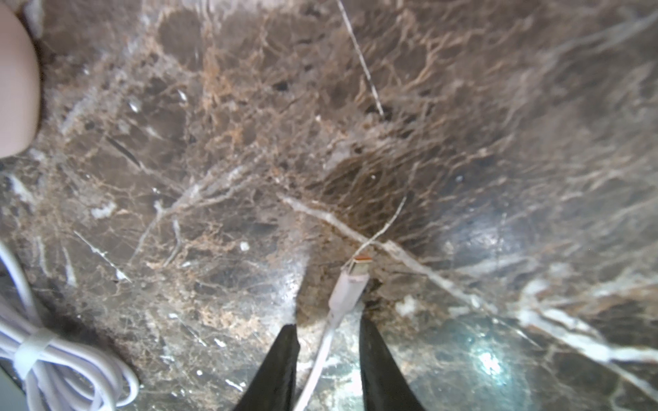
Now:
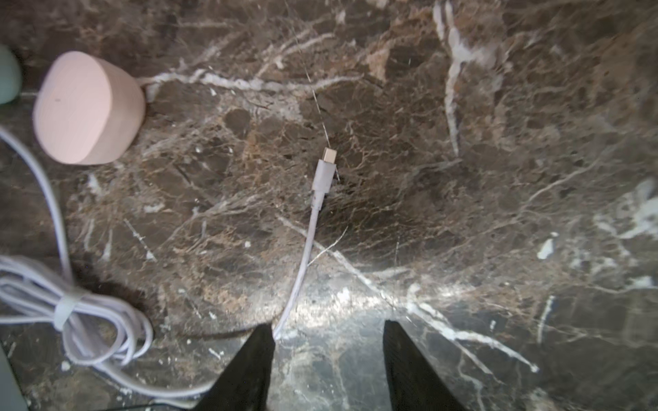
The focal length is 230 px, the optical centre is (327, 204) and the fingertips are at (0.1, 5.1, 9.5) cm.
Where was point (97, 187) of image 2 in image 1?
[26, 192]
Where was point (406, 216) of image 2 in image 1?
[524, 162]
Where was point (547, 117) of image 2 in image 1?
out of view
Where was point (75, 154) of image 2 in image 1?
out of view
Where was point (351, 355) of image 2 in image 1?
[423, 384]
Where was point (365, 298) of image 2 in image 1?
[442, 308]
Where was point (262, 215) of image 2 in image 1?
[257, 199]
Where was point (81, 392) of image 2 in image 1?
out of view
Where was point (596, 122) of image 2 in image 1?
out of view
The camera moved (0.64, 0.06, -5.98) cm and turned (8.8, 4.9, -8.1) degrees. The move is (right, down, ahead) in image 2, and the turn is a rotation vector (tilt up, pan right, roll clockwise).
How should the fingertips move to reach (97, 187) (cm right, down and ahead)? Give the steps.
Match in image 1: (26, 192)
Lens distortion: small
Corrected for the turn = (26, 192) rotated by (-8.8, -4.9, 8.1) degrees = (-27, 179)
Shift in x = -27 - 97 = -124 px
Pixels from centre = -27 - 327 = -354 px
Depth = (focal length * move right - pixels from centre * move ahead) / shift = (230 * 0.64 - (-354) * (-5.98)) / (-124) = (147.2 - 2116.92) / (-124) = -1969.72 / (-124) = 15.9 cm
Right of the camera = (x - centre x) * depth / focal length = (97 - 327) * 15.9 / 230 = -15.9 cm
Down from the camera = (y - centre y) * depth / focal length = (187 - 204) * 15.9 / 230 = -1.2 cm
From the fingertips = (right, down, depth) - fingertips = (-15.9, -1.2, 15.9) - (0.1, 5.1, 9.5) = (-16.0, -6.3, 6.4) cm
If I closed now, would that point be between the fingertips? no
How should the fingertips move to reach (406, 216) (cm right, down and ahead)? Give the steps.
Match in image 1: (524, 162)
Lens distortion: small
Corrected for the turn = (524, 162) rotated by (-8.8, -4.9, 8.1) degrees = (492, 224)
Shift in x = 492 - 406 = 86 px
Pixels from centre = 492 - 327 = 165 px
Depth = (focal length * move right - pixels from centre * move ahead) / shift = (230 * 0.64 - 165 * (-5.98)) / 86 = (147.2 - (-986.7)) / 86 = 1133.9 / 86 = 13.2 cm
Right of the camera = (x - centre x) * depth / focal length = (406 - 327) * 13.2 / 230 = 4.5 cm
Down from the camera = (y - centre y) * depth / focal length = (216 - 204) * 13.2 / 230 = 0.7 cm
From the fingertips = (right, down, depth) - fingertips = (4.5, 0.7, 13.2) - (0.1, 5.1, 9.5) = (4.4, -4.4, 3.7) cm
If I closed now, would that point be between the fingertips? no
